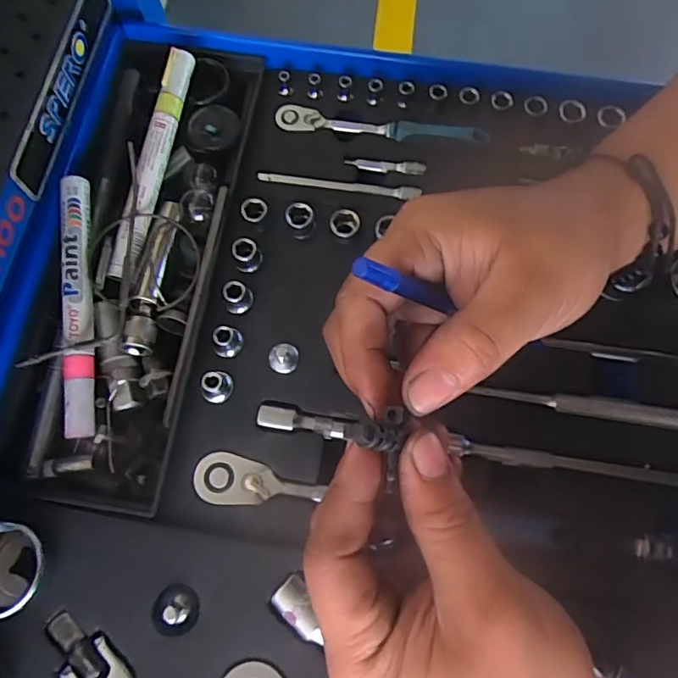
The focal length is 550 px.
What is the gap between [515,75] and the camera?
33.4cm

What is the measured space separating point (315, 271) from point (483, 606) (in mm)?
197

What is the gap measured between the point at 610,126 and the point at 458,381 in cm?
23.8

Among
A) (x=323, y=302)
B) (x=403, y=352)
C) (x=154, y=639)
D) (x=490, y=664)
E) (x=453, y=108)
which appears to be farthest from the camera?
(x=453, y=108)

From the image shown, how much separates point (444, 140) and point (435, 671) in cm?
28.1

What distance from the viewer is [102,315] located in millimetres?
298

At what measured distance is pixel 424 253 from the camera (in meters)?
0.199

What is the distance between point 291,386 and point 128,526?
0.105 m

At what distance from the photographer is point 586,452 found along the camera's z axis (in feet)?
0.930

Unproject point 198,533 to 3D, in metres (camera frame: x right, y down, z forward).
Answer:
(-0.069, 0.095, 0.268)

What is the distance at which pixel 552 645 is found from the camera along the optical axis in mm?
172

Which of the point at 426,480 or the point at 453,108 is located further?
the point at 453,108

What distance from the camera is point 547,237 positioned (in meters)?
0.199

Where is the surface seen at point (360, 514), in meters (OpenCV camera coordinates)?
(0.007, 0.059, 0.183)

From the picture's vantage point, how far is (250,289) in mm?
310

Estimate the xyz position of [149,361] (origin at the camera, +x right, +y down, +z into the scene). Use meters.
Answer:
(-0.103, 0.012, 0.298)

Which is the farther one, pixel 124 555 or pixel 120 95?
pixel 120 95

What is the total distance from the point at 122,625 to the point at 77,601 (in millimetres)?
25

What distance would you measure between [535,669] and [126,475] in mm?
210

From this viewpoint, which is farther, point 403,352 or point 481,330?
point 403,352

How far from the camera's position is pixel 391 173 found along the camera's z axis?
33.4cm

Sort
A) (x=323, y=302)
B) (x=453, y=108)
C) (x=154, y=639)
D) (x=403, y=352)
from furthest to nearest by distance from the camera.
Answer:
(x=453, y=108)
(x=323, y=302)
(x=154, y=639)
(x=403, y=352)

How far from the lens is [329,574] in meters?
0.176
